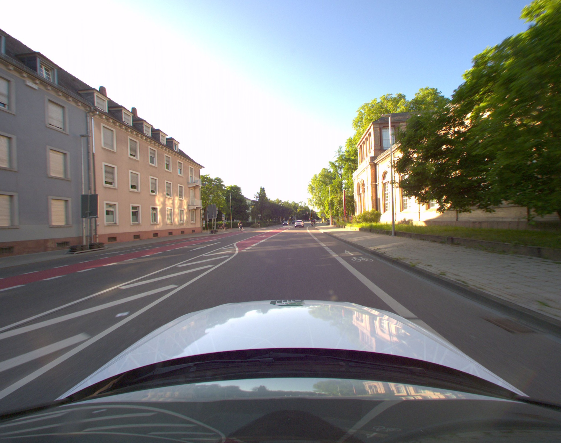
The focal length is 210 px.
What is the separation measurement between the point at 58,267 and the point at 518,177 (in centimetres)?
1802

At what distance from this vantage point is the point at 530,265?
542 cm

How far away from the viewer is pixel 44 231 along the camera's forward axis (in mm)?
13985

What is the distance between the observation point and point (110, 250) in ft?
48.3

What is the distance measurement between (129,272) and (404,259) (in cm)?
912

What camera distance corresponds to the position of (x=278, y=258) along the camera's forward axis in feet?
27.9

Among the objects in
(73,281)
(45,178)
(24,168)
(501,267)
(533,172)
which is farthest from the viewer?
(45,178)

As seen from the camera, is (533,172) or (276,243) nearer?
(533,172)

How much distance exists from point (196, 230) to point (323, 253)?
2915cm

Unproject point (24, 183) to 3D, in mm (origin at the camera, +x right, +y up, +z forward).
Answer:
(-16156, 2225, 13038)

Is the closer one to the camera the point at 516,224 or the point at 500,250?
the point at 500,250

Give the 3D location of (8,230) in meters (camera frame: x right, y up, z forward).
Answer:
(-16.18, -0.58, 12.30)

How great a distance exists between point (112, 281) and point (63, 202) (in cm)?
1532

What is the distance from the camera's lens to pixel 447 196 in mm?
9152

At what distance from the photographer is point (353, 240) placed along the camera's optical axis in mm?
13541

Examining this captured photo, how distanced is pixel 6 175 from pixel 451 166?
23.7m

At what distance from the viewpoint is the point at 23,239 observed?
12.9 m

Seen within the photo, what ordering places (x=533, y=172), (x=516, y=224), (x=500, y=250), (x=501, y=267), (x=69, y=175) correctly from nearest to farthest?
(x=501, y=267) < (x=533, y=172) < (x=500, y=250) < (x=516, y=224) < (x=69, y=175)

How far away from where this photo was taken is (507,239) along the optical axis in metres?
7.49

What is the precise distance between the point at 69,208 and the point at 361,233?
23.1 meters

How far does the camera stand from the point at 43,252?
45.0 feet

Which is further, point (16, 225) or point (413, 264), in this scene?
point (16, 225)

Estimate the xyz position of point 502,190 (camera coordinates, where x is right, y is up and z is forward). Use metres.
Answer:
(7.99, 1.08, 7.68)
